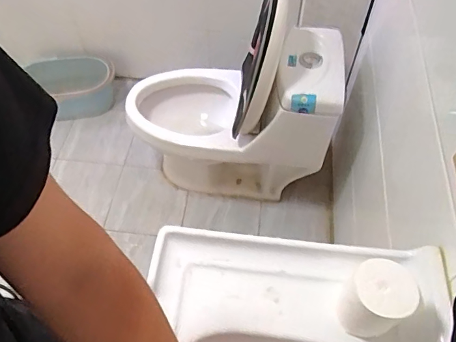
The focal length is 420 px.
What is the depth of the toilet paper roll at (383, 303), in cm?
62.9
